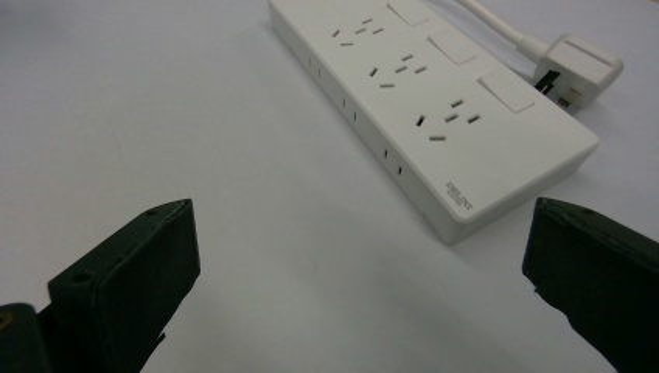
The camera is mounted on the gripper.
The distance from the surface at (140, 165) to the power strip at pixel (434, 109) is 0.173 m.
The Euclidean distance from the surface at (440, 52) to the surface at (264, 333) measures 0.180 m.
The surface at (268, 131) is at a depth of 0.211 m.
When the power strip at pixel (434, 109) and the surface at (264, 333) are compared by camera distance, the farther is the power strip at pixel (434, 109).
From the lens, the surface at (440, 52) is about 0.200 m away.
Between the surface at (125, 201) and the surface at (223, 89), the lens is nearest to the surface at (125, 201).
